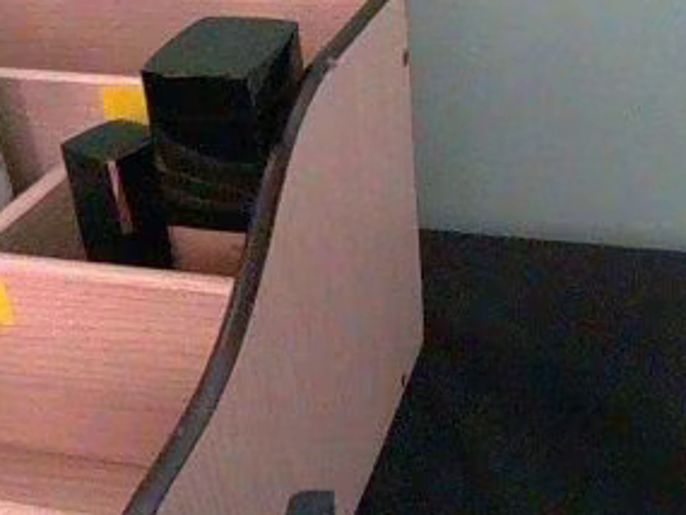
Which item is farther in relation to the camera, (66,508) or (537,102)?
(537,102)

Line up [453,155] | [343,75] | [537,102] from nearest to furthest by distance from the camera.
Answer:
[343,75] < [537,102] < [453,155]

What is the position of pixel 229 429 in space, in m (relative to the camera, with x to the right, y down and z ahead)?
(-0.022, 0.035, 0.198)

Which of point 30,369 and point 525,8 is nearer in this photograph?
point 30,369

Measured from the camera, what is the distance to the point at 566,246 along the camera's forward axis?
0.400 m

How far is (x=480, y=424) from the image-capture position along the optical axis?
31.4 cm

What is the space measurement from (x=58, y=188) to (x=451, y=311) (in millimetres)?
157

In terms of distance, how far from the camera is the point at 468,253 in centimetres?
40.2

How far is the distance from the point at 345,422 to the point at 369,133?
8.1 cm

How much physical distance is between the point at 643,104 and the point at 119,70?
0.201m

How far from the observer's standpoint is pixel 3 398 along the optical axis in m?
0.256

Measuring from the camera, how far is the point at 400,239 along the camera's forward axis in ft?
1.015

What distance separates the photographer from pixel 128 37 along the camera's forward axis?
0.319 m

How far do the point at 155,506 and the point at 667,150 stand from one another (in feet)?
0.917

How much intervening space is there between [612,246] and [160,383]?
0.242 metres

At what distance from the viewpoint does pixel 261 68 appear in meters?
0.214

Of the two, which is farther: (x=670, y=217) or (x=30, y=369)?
(x=670, y=217)

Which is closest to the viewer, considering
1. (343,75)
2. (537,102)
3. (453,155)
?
(343,75)

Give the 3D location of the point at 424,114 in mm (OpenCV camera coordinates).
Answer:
(36, -62, 408)

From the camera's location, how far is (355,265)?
0.875 feet

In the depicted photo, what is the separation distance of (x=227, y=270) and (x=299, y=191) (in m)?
0.031

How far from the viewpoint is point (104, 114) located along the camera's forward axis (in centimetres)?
27.3

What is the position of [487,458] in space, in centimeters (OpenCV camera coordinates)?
(4.6, 6.4, 30.1)
